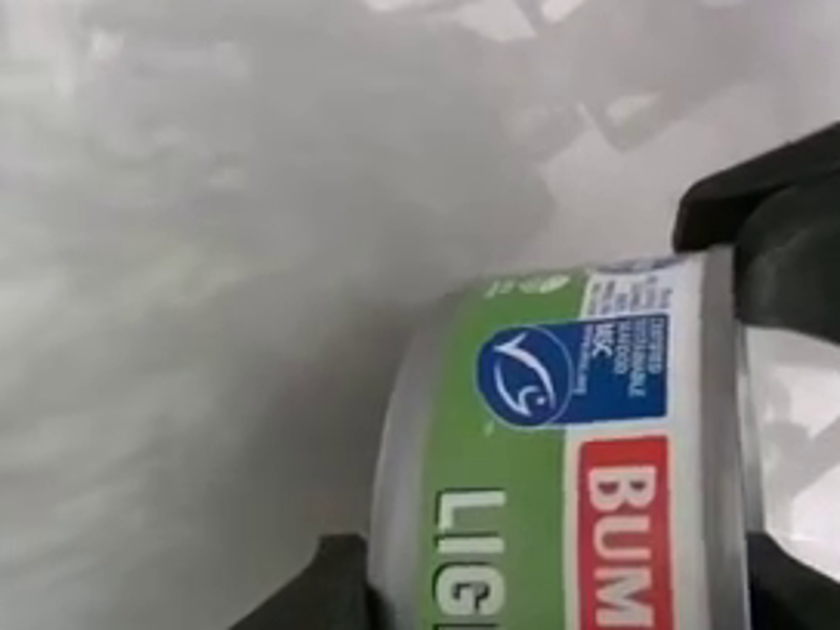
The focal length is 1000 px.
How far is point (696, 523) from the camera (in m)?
0.09
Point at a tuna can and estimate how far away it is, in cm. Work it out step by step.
Position in the image: (563, 467)
Endpoints: (379, 626), (746, 606)
Size in the image = √((746 - 379)² + (626 - 606)²) = 368 px
Actual size ≈ 3.2 cm
Distance = focal length × actual size / size in the image = 1000 × 3.2 / 368 = 8.7 cm
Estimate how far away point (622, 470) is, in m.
0.09
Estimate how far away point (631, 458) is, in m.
0.09
